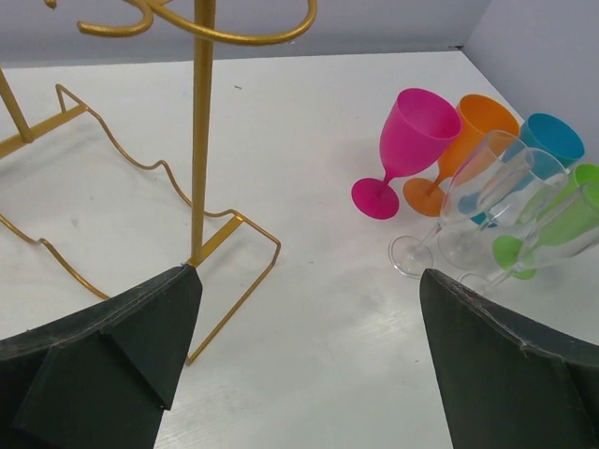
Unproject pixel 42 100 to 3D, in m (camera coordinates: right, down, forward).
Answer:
(-0.332, -0.161, 0.541)

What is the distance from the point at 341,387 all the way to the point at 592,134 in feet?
2.350

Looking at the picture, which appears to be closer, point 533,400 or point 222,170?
point 533,400

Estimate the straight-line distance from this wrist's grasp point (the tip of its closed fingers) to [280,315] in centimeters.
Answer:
31.8

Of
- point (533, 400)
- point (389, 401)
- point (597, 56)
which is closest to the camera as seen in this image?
point (533, 400)

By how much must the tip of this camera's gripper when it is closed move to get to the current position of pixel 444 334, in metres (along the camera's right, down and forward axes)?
(0.038, 0.013, -0.035)

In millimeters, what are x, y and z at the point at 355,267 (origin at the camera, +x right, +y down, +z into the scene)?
(72, 55, 515)

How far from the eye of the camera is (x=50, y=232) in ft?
1.460

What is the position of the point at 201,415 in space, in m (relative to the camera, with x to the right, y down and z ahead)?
(-0.091, 0.179, 0.382)

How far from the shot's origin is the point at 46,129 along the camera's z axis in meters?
0.474

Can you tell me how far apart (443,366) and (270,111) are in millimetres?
574

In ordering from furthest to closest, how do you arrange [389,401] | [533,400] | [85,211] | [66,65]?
1. [66,65]
2. [85,211]
3. [389,401]
4. [533,400]

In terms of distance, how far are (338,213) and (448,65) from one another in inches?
20.73

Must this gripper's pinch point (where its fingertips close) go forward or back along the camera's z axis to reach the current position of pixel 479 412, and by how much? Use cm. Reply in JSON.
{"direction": "back", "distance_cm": 6.2}

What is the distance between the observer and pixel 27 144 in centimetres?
46.2

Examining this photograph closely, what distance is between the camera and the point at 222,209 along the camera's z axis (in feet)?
1.690

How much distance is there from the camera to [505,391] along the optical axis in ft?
0.245

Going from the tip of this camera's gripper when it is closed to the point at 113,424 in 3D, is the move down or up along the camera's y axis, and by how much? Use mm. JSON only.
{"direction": "down", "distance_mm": 26}

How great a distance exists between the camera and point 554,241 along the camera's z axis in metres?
0.421

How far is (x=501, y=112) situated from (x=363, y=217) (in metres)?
0.224

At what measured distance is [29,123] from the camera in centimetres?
51.7

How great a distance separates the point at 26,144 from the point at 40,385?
48.4 centimetres

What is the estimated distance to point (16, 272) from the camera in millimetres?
414

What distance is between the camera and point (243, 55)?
2.318 feet

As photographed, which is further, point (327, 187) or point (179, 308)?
point (327, 187)

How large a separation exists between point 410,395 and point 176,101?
1.645ft
